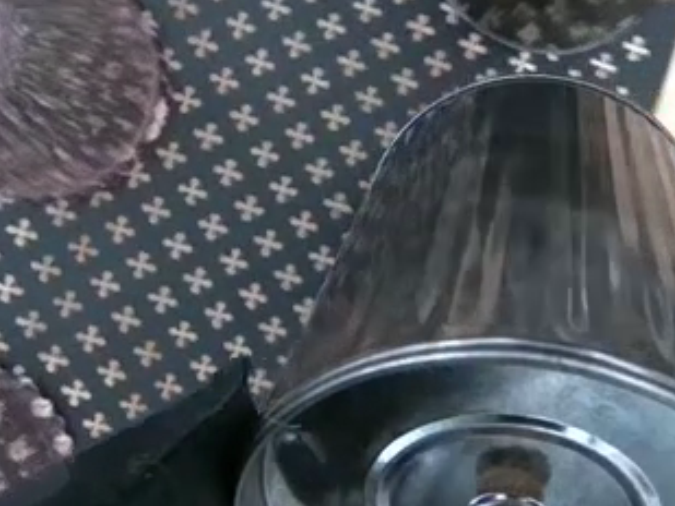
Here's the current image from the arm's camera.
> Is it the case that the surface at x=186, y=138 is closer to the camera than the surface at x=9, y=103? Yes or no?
no
